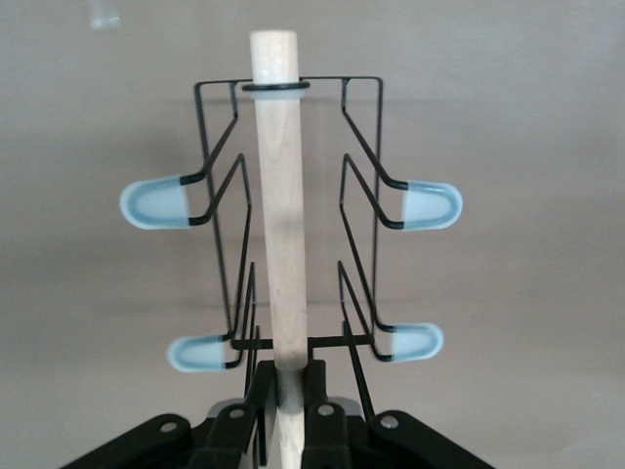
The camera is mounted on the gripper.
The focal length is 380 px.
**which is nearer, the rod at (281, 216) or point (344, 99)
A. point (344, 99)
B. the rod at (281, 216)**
B

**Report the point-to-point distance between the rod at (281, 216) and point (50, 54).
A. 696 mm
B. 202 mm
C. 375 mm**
C

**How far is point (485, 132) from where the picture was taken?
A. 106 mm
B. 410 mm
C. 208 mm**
B

